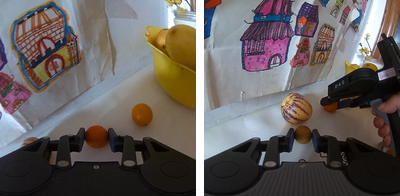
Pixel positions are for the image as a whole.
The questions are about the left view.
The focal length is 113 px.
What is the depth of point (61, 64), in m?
0.139
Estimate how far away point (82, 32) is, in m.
0.128
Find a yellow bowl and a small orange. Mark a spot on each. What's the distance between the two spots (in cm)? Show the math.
Yellow bowl: at (185, 92), depth ≈ 12.7 cm
Small orange: at (96, 138), depth ≈ 12.9 cm
Gap in the image plane ≈ 14.4 cm
Depth gap = 12.9 - 12.7 = 0.2 cm
Distance = √(gap in the image plane² + depth gap²) = √(14.4² + 0.2²) = 14.4 cm
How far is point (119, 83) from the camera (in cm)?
23.2
